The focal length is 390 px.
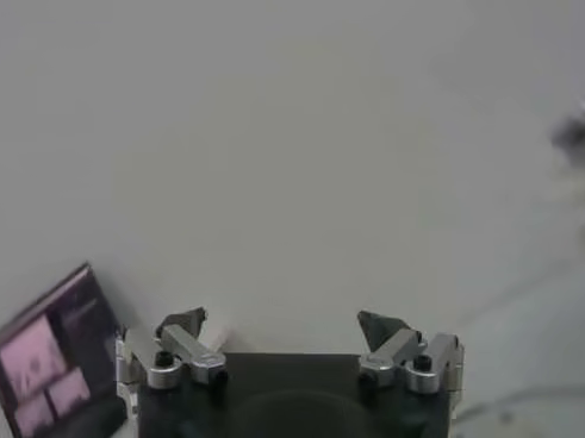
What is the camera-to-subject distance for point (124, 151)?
77.4 cm

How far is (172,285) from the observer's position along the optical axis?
2.529 ft

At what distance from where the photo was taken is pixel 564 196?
62.3cm

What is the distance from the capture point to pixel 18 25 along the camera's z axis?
808 mm

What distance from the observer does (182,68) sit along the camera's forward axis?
73.7 cm

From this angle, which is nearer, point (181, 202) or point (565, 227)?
point (565, 227)

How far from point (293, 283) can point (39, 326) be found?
1.887 feet

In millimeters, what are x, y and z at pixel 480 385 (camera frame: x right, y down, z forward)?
(235, 209, 503)

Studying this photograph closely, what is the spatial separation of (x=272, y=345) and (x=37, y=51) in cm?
78.6

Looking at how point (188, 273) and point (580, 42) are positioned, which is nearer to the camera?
point (580, 42)

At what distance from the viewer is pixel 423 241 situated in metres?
0.669

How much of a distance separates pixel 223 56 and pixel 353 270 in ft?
1.499

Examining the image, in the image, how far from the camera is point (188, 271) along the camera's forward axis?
762 millimetres

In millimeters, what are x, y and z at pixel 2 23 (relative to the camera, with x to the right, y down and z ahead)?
(-637, -430, 816)

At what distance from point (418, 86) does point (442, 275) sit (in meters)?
0.314

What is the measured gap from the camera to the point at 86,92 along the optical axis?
0.783 m

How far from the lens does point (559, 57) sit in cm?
60.1

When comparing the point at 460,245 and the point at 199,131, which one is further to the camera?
the point at 199,131

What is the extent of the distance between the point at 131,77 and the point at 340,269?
1.809 feet

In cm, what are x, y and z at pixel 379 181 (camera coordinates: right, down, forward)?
(14.6, -6.3, 67.8)

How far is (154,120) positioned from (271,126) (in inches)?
9.41
